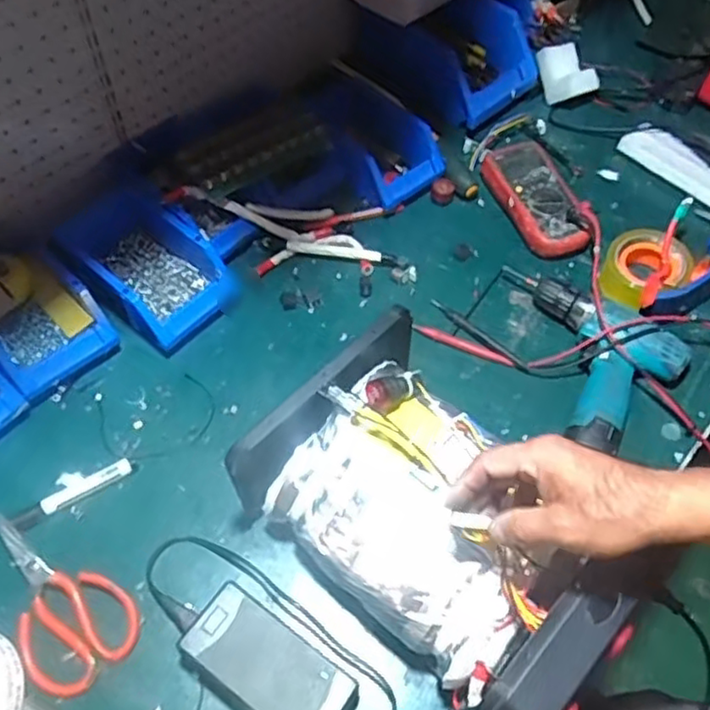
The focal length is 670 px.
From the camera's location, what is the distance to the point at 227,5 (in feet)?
2.63

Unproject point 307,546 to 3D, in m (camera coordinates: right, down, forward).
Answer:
(-0.042, 0.172, 0.605)

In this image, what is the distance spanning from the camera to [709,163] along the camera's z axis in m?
0.94

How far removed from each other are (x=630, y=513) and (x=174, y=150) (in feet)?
2.13

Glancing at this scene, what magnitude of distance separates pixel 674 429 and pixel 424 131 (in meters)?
0.48

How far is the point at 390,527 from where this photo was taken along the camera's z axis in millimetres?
572

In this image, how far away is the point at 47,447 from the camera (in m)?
0.70

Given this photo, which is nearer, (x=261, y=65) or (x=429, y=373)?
(x=429, y=373)

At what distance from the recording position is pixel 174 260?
80.7cm

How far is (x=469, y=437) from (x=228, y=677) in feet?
0.94

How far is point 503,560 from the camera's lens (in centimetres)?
54.1

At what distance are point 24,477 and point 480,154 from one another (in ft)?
2.28

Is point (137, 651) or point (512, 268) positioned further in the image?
point (512, 268)

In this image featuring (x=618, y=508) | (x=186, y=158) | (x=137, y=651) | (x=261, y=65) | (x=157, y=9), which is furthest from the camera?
(x=261, y=65)

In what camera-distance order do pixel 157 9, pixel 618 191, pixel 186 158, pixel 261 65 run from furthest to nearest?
pixel 618 191 > pixel 261 65 > pixel 186 158 > pixel 157 9

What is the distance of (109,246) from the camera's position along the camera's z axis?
81.6 cm

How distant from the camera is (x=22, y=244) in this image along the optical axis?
764 mm

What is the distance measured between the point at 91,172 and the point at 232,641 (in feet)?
1.82

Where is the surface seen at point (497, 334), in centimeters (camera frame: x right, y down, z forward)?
(17.0, -2.5, 80.0)

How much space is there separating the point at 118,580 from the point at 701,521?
0.50 meters

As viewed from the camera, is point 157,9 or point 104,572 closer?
point 104,572

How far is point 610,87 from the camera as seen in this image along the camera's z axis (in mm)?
1032

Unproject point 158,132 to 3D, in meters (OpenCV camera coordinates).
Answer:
(-0.237, -0.268, 0.809)
